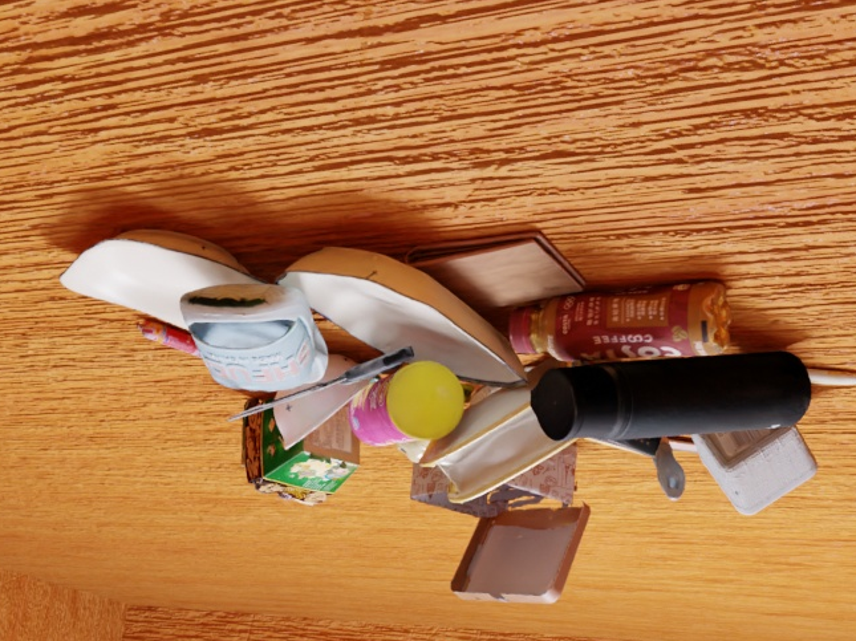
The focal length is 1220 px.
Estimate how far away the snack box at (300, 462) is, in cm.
139.8
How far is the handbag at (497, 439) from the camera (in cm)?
114.4
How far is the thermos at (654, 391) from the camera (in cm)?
102.9
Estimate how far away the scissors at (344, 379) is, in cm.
106.9
